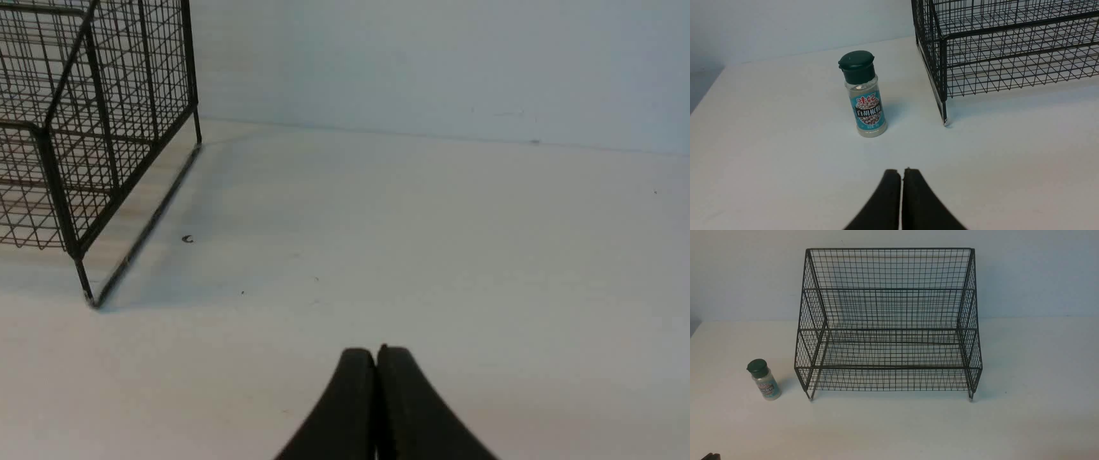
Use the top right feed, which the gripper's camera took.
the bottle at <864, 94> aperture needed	4 cm.
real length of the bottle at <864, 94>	11 cm.
